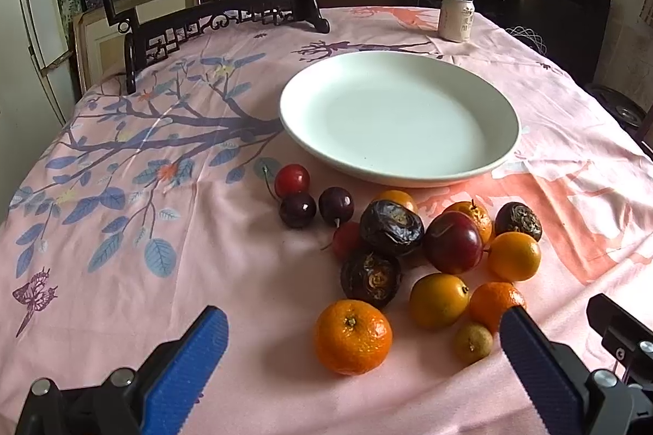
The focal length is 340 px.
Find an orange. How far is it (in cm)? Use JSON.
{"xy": [351, 334], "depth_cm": 17.2}
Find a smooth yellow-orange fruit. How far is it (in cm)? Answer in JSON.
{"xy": [439, 298], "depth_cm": 19.0}
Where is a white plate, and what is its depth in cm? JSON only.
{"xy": [391, 118], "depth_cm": 35.4}
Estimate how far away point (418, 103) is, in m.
0.38
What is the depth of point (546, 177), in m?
0.31
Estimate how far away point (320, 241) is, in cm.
25.0
